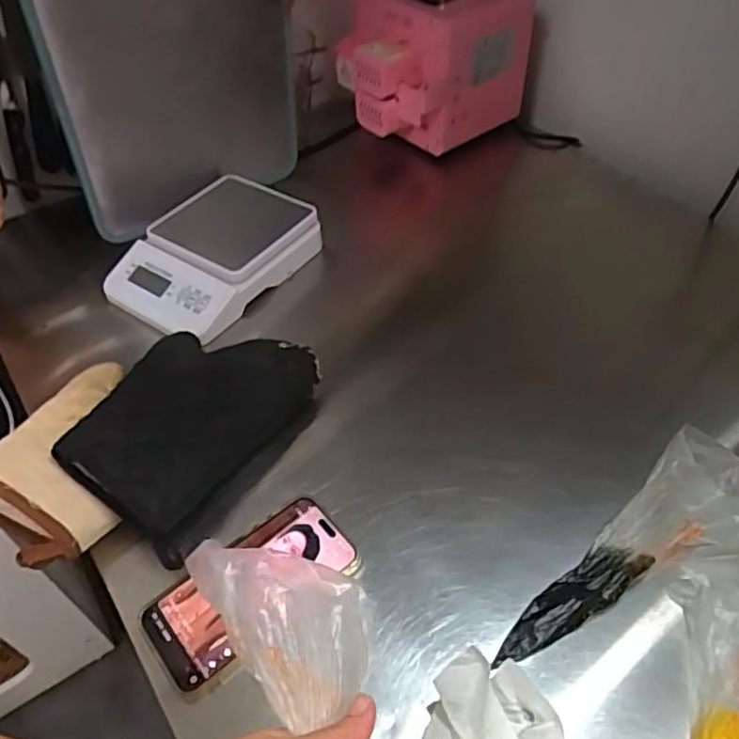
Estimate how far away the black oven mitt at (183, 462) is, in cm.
56.3
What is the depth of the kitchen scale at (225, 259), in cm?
72.0
